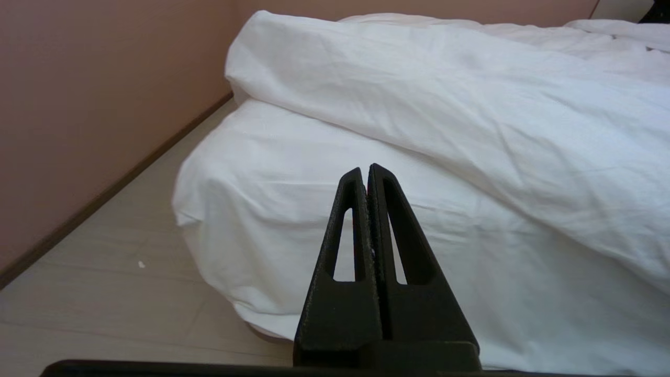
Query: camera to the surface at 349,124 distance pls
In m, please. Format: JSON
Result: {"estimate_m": 0.498}
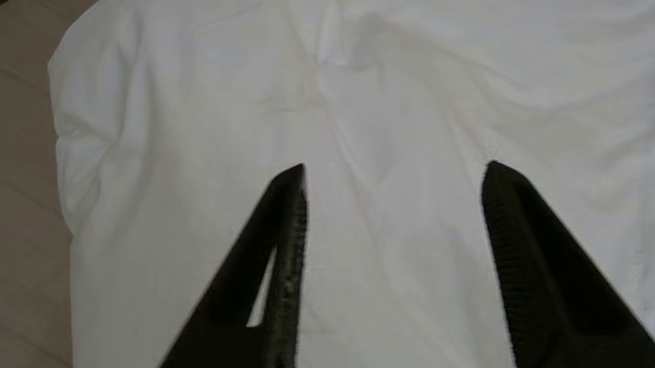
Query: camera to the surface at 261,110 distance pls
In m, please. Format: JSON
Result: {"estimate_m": 0.353}
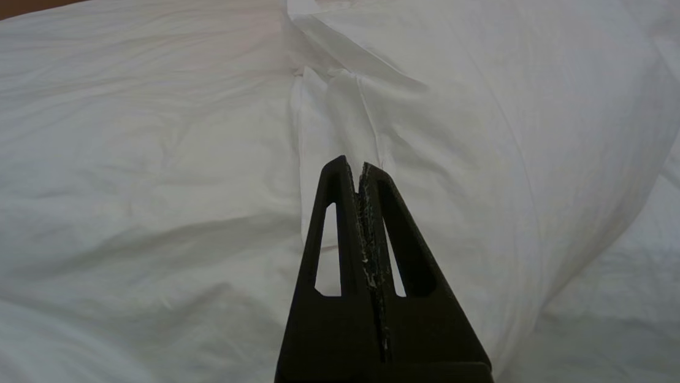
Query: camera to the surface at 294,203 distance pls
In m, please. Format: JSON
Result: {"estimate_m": 0.338}
